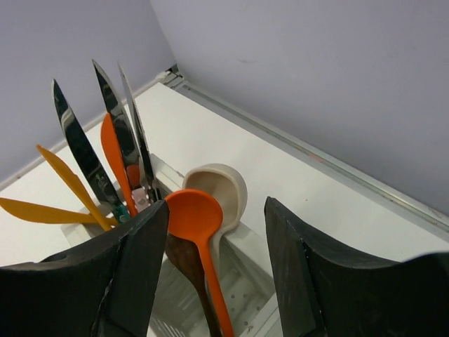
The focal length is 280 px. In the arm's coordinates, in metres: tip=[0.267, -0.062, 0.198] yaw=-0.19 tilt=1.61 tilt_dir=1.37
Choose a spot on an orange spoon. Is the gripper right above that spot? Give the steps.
Orange spoon: at (195, 219)
Spot straight below the gripper: (240, 251)
Error right in the image ≈ -0.024 m
Error up in the image ≈ 0.014 m
Image right, in the arm's axes = (cos(yaw), sin(yaw)) = (cos(-0.19), sin(-0.19)) = (0.982, -0.189)
Image up, in the arm's axes = (-sin(yaw), cos(yaw)) = (0.189, 0.982)
Move = error right * image right + error up * image up = -0.024 * (0.982, -0.189) + 0.014 * (0.189, 0.982) = (-0.021, 0.018) m
Target = tip + move = (0.267, -0.062) + (-0.021, 0.018) = (0.246, -0.044) m
Distance to move = sqrt((-0.021)^2 + 0.018^2) = 0.028 m
Lined up (within 0.02 m)? 0.028 >= 0.02, so no
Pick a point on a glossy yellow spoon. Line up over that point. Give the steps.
Glossy yellow spoon: at (59, 166)
Spot straight below the gripper: (240, 251)
Error right in the image ≈ -0.136 m
Error up in the image ≈ 0.067 m
Image right, in the arm's axes = (cos(yaw), sin(yaw)) = (cos(-0.19), sin(-0.19)) = (0.982, -0.189)
Image up, in the arm's axes = (-sin(yaw), cos(yaw)) = (0.189, 0.982)
Move = error right * image right + error up * image up = -0.136 * (0.982, -0.189) + 0.067 * (0.189, 0.982) = (-0.121, 0.091) m
Target = tip + move = (0.267, -0.062) + (-0.121, 0.091) = (0.146, 0.029) m
Distance to move = sqrt((-0.121)^2 + 0.091^2) = 0.151 m
Already lined up (within 0.02 m)? 0.151 >= 0.02, so no
